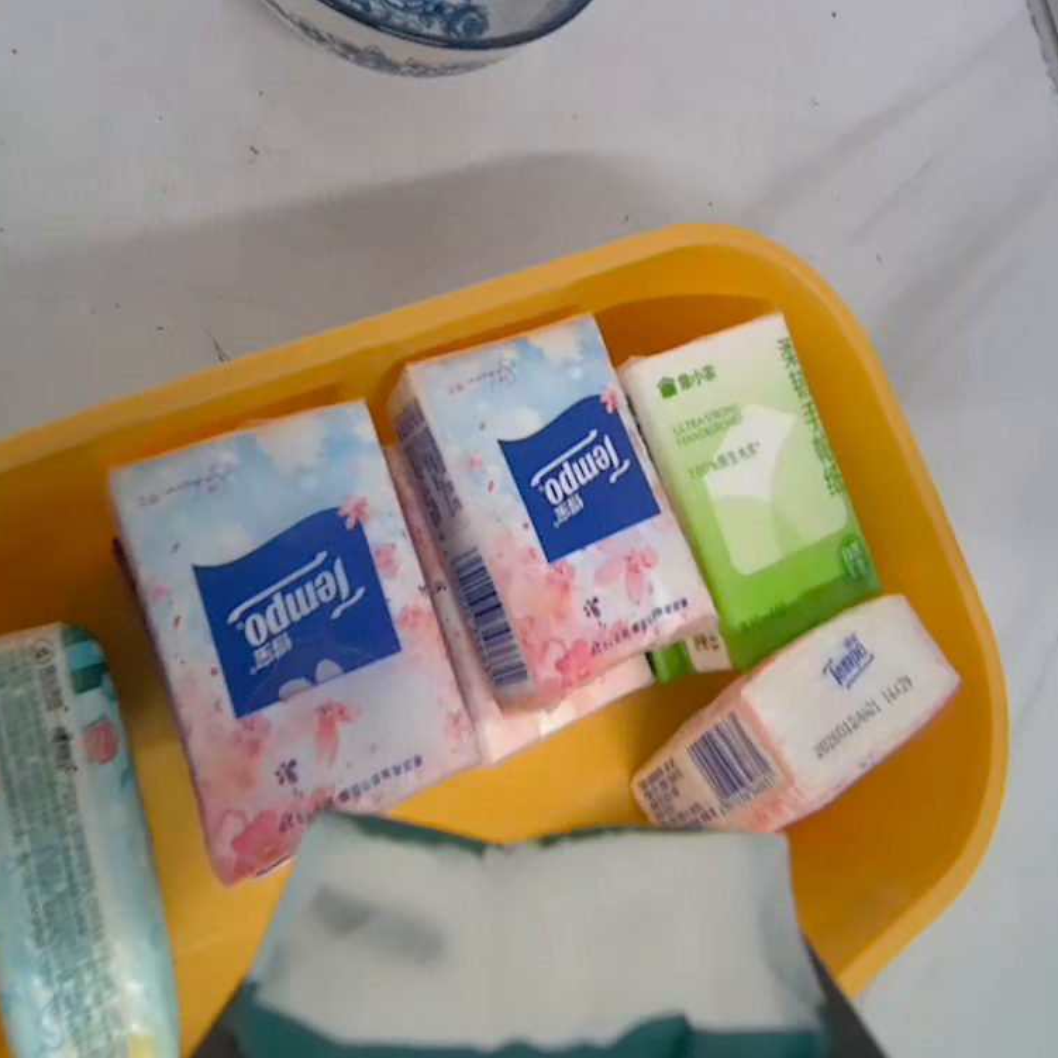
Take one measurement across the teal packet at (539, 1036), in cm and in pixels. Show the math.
True size ~ 4.3 cm
Edges: (235, 1036), (829, 1036)
Size in the image = 829 - 235 = 594 px
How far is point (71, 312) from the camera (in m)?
0.225
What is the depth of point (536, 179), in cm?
28.7
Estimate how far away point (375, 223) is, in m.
0.262
